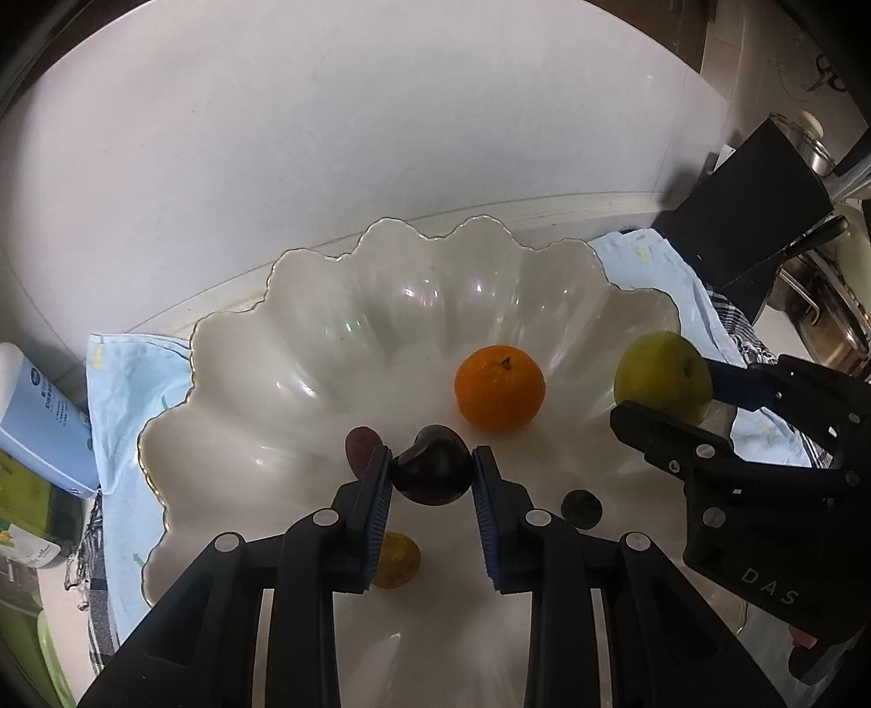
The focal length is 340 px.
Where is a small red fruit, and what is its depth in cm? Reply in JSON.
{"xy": [360, 450], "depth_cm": 15.7}
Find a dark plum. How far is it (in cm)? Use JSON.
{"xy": [430, 469], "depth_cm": 10.6}
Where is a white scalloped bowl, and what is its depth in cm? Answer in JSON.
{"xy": [338, 349], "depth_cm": 18.9}
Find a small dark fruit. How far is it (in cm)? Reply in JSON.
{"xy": [581, 508], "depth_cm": 13.9}
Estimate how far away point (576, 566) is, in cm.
5.6
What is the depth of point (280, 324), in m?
0.168
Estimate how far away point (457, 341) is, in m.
0.206
